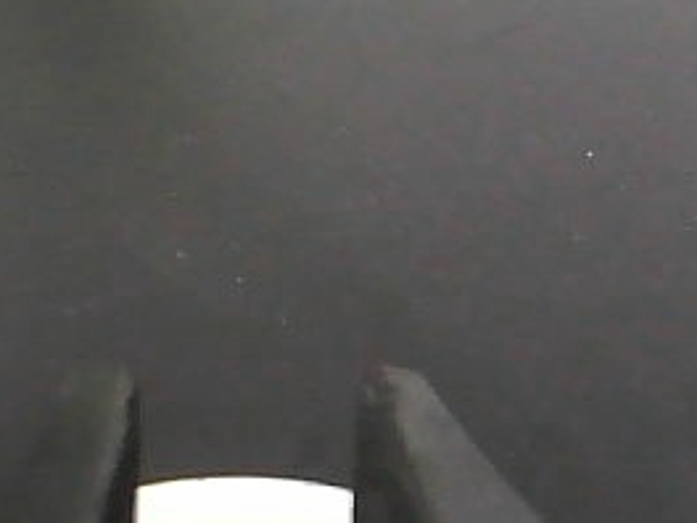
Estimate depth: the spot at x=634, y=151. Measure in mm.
~608 mm

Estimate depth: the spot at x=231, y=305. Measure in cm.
~49.6 cm

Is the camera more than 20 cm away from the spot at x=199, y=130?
yes

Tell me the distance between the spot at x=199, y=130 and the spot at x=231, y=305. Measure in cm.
~12.5 cm

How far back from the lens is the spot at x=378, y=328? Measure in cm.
~49.3 cm

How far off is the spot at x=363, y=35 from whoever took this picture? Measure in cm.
~67.7 cm

